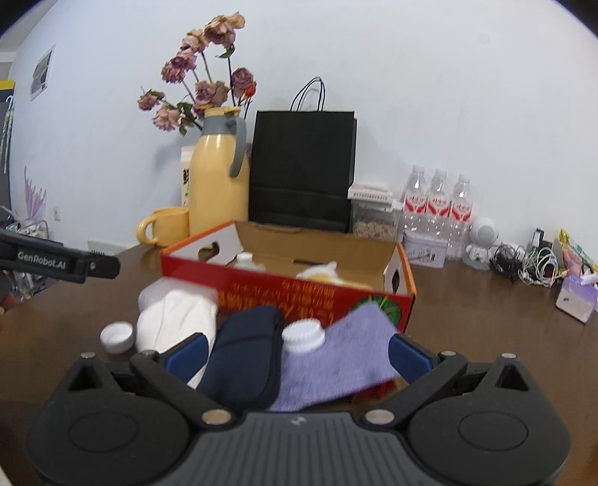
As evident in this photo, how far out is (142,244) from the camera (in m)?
0.594

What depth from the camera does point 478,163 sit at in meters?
0.587

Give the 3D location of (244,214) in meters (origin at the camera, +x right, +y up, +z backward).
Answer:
(-0.123, 0.123, -0.605)

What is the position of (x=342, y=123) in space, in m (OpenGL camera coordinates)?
(0.095, 0.323, -0.553)

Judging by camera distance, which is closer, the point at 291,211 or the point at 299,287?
the point at 299,287

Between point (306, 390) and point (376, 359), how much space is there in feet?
0.191

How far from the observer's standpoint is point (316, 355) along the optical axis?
23.4 cm

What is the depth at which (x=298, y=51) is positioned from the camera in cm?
60.6

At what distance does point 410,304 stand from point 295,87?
0.670 m

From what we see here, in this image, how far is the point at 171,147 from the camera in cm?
81.3

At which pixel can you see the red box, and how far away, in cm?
[299, 288], 30.5 cm

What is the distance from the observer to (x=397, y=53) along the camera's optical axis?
541mm

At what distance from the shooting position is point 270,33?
0.598 metres

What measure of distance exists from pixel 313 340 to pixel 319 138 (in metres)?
0.499

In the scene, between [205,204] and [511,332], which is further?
[205,204]

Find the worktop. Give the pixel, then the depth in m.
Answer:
(467, 318), 0.375 m

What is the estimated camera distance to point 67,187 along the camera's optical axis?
3.426 feet

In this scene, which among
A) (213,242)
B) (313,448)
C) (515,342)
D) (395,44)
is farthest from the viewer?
(395,44)

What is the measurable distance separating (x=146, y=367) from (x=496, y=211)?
820mm
